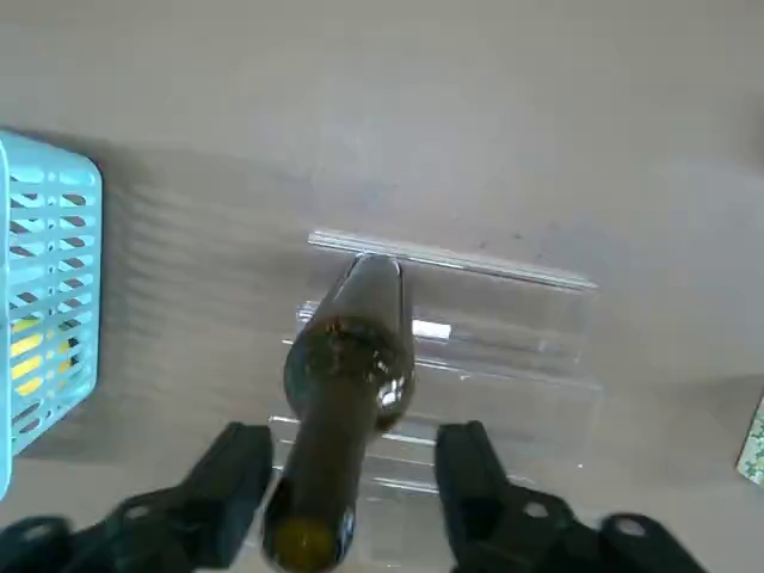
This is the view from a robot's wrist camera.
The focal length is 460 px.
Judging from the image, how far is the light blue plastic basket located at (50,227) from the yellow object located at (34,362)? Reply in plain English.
It comes to 0.113m.

